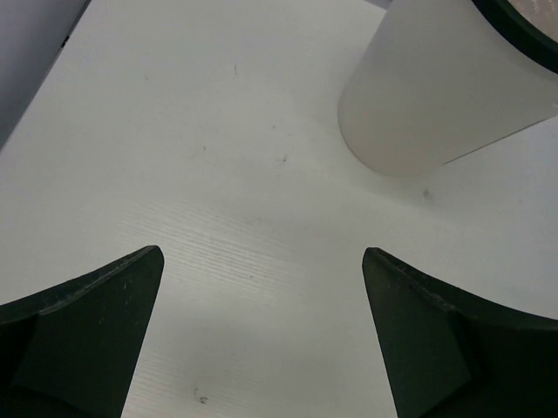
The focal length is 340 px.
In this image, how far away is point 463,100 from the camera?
0.836ft

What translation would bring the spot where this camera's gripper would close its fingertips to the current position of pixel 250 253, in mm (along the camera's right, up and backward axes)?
(-21, -26, -224)

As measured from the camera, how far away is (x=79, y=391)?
89 mm

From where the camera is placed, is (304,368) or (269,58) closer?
(304,368)

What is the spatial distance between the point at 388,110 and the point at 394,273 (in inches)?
9.81

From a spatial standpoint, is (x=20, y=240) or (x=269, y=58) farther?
(x=269, y=58)

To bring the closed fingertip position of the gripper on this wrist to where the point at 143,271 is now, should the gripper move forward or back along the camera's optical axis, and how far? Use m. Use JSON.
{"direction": "back", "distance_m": 0.019}

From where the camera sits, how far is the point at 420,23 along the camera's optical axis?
0.241 meters

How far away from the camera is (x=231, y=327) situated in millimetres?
353

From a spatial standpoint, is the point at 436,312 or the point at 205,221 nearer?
the point at 436,312

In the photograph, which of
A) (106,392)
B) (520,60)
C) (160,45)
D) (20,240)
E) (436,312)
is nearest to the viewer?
(436,312)

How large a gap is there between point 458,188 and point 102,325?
45.2 centimetres

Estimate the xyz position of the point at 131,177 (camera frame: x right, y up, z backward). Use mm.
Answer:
(-157, 41, -369)

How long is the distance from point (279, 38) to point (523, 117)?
0.306m

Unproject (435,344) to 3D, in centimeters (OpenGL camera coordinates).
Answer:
(3.9, -3.2, -8.2)

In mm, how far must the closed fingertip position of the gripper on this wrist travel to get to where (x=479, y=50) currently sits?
195

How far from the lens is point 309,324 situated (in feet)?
1.206

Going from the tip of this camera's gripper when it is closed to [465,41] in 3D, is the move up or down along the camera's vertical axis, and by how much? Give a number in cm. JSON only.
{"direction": "up", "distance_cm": 13.0}

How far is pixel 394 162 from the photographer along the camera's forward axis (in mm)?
383

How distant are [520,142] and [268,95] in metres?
0.364

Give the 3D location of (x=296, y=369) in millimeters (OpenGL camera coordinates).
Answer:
(22, -162, -355)

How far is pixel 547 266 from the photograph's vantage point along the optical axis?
44.1 cm

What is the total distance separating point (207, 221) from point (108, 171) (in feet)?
0.390

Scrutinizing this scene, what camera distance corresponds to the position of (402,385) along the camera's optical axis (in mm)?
105

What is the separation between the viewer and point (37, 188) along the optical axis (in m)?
0.350

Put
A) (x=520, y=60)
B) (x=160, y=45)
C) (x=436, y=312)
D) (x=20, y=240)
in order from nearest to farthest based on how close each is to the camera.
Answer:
(x=436, y=312) < (x=520, y=60) < (x=20, y=240) < (x=160, y=45)

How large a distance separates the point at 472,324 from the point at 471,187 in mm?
441
